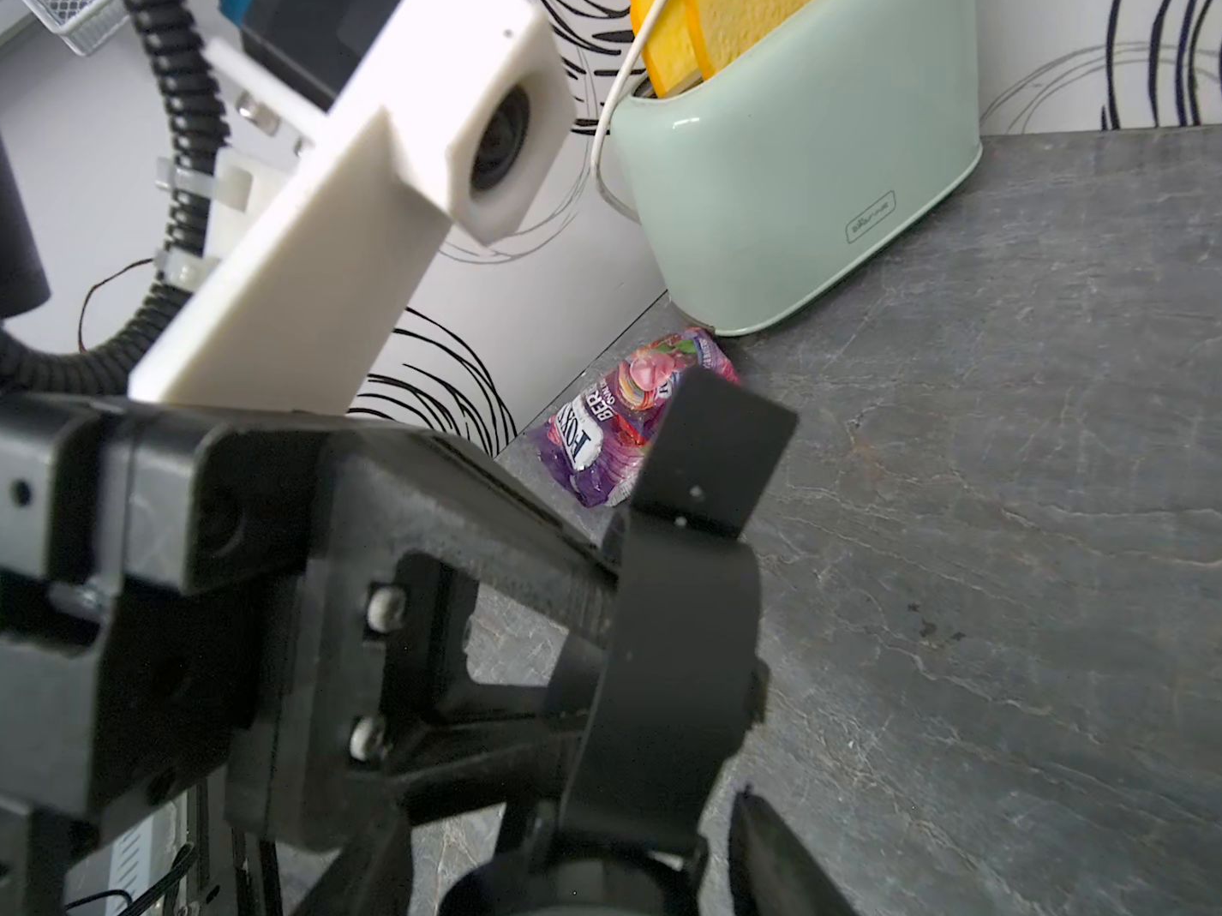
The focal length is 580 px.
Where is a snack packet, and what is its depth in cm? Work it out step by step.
Position in the image: (592, 439)
Endpoints: (559, 482), (717, 345)
Apparent size = sqrt((717 - 559)**2 + (482 - 345)**2) = 209 px
Physical size ~ 14.0 cm
Depth = focal length * physical size / apparent size = 580 * 14.0 / 209 = 38.9 cm
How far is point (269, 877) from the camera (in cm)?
35.6
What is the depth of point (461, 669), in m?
0.128
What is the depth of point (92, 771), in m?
0.070
